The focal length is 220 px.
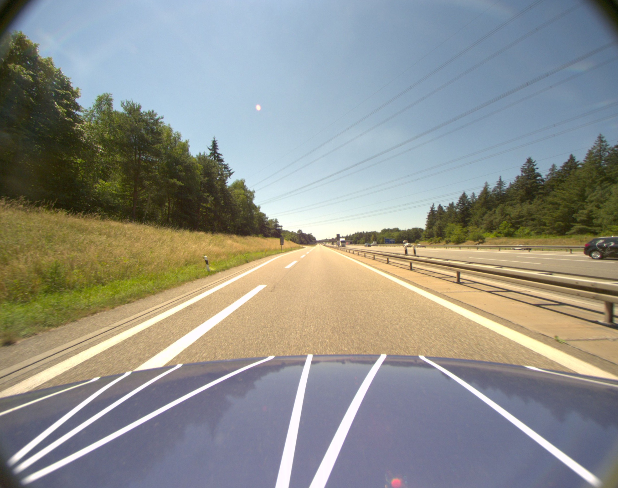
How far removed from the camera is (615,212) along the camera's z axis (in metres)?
51.1

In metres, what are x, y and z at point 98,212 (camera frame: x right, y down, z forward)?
(-18.79, -3.02, 19.26)

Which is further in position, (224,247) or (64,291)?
(224,247)

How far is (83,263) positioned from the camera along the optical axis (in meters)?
7.72

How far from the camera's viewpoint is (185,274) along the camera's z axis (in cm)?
1066

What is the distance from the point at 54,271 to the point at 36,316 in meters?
2.14

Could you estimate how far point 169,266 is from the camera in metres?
11.5

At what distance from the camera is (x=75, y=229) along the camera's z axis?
1031 cm

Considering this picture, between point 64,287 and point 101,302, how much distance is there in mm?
1466

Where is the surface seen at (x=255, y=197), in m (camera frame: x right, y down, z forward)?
(-15.17, -13.51, 60.28)

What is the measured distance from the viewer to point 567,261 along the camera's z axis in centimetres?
1456

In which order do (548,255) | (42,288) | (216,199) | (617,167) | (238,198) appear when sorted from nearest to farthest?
(42,288), (548,255), (216,199), (238,198), (617,167)

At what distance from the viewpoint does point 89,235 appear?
10.2 metres

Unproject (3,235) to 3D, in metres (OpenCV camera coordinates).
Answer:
(-9.92, -0.34, 7.01)

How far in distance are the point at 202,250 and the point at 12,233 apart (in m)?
9.79

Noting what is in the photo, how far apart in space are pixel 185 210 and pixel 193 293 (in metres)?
26.2

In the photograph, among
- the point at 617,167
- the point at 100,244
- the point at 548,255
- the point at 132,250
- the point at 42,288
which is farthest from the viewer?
the point at 617,167

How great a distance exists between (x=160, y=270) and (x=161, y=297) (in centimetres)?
377

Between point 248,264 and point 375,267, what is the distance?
34.7 ft

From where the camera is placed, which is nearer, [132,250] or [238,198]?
[132,250]

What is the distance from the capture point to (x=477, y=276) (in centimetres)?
637

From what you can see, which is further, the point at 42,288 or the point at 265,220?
the point at 265,220

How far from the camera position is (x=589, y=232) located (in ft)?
179
